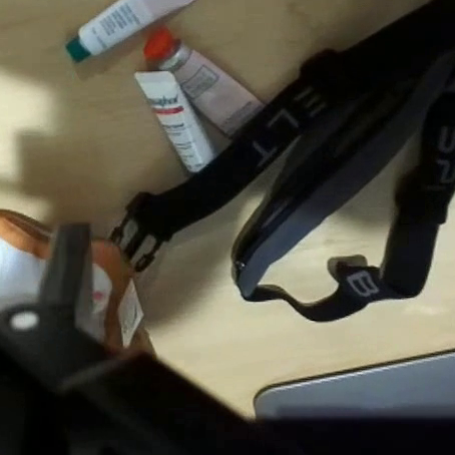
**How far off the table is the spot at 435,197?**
It's 1.7 cm up.

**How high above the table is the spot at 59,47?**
Its height is 0.0 cm.

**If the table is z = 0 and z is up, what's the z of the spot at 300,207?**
Its height is 2.2 cm.

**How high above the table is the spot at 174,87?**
Its height is 2.0 cm.

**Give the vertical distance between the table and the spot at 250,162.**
Its height is 2.2 cm.

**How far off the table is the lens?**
It's 36.1 cm up.

